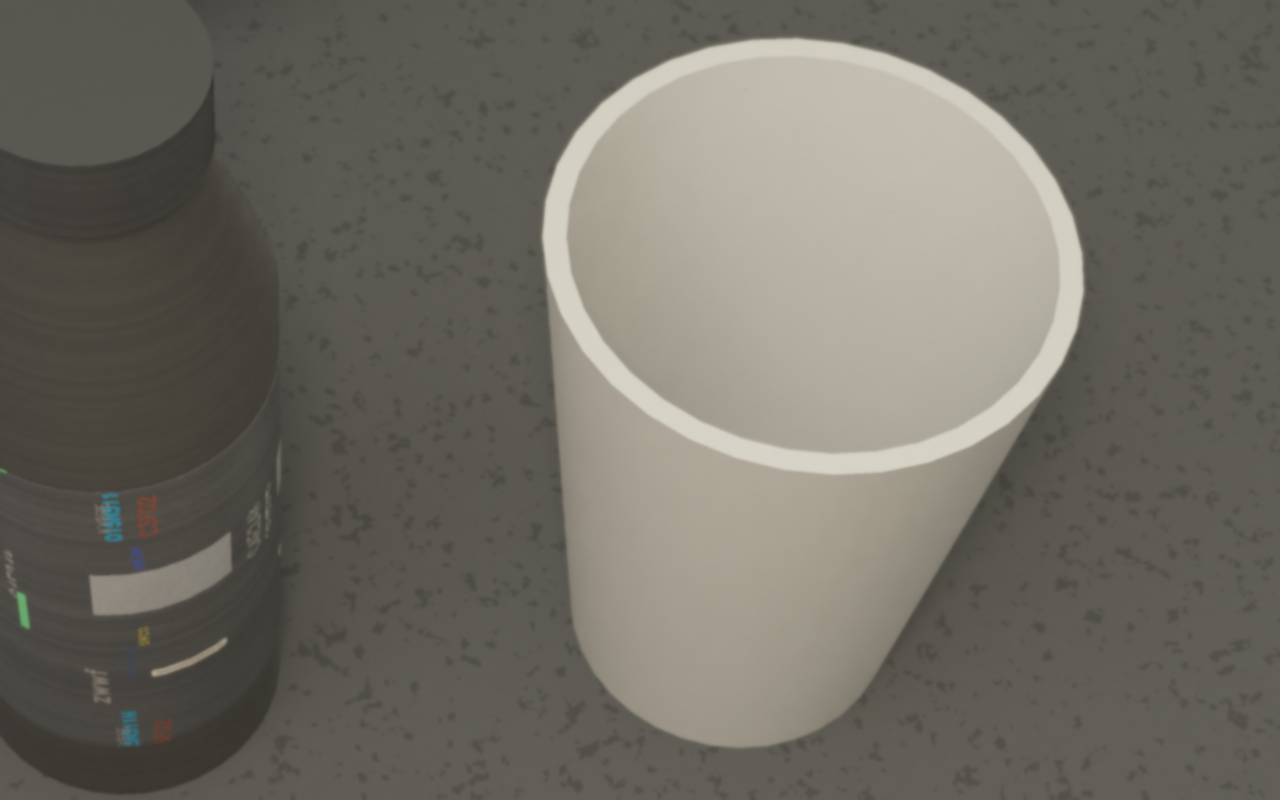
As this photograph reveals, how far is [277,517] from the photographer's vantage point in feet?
1.380

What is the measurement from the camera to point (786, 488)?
383 millimetres

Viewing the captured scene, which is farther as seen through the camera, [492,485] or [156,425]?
[492,485]

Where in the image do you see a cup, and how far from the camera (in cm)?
(787,325), 45.7 cm

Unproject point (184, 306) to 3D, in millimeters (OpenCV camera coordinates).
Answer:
(-54, -11, 363)

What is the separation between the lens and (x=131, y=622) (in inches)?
15.99

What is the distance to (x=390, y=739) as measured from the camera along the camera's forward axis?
45.6 cm

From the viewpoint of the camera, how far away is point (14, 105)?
0.342 meters

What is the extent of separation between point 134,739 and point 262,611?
0.086 ft

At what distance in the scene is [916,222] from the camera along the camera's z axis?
43.2 centimetres

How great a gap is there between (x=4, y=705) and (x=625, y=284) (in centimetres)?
10.7

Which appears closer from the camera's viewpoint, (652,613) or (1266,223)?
(652,613)

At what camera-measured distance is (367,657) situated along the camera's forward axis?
46.3 centimetres

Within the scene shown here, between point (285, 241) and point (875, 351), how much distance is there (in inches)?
4.30

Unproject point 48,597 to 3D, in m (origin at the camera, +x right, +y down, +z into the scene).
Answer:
(-0.078, 0.026, 0.402)

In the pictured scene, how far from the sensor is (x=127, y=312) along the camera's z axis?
35.9 centimetres

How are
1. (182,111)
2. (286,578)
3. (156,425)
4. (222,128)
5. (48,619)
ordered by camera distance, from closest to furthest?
(182,111) → (156,425) → (48,619) → (286,578) → (222,128)

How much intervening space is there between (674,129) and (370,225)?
10.3 cm
